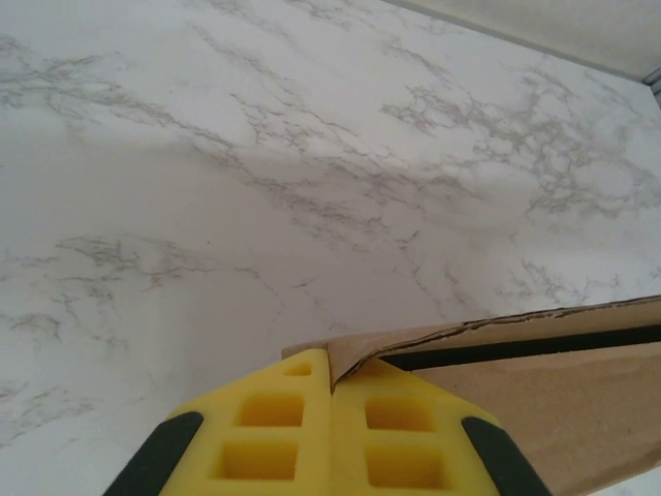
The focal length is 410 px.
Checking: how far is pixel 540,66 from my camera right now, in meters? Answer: 0.574
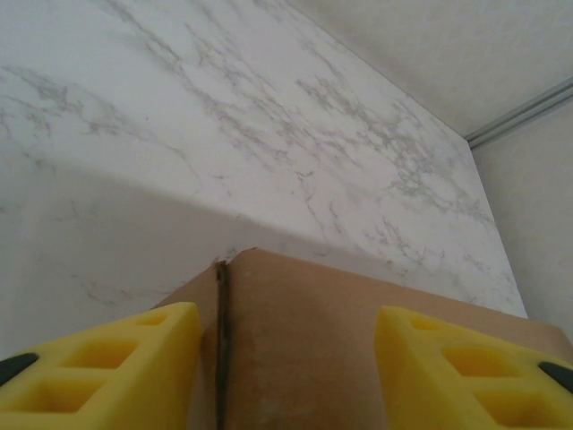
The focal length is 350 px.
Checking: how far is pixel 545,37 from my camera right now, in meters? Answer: 0.645
